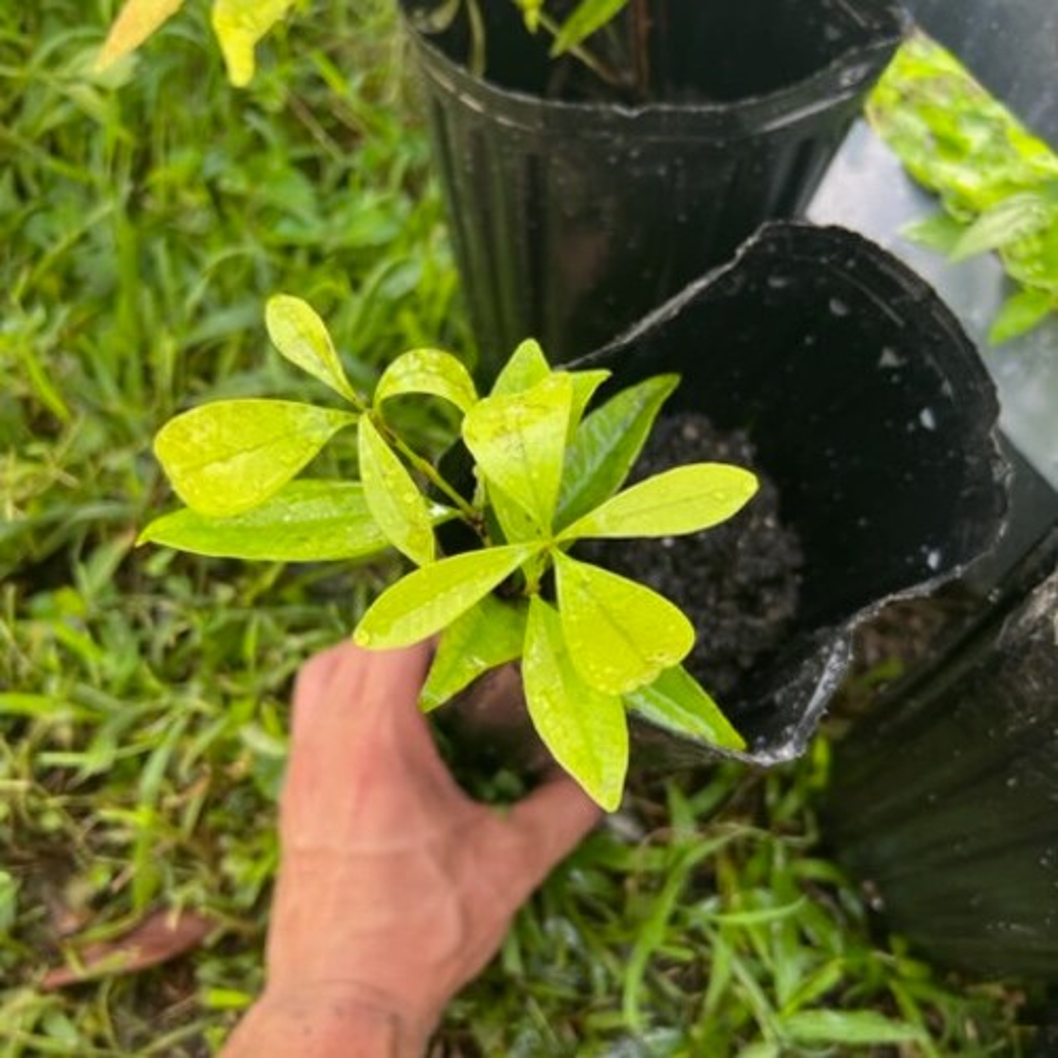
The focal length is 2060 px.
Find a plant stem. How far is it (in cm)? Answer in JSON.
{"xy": [430, 472], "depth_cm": 59.0}
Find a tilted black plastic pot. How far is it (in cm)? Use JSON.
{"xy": [828, 447], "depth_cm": 80.6}
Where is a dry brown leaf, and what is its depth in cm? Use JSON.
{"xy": [136, 949], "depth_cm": 84.0}
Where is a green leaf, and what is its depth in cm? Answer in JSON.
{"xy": [284, 527], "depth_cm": 57.5}
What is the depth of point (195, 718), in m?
0.89
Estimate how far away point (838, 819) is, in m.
0.86
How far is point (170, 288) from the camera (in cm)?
95.7
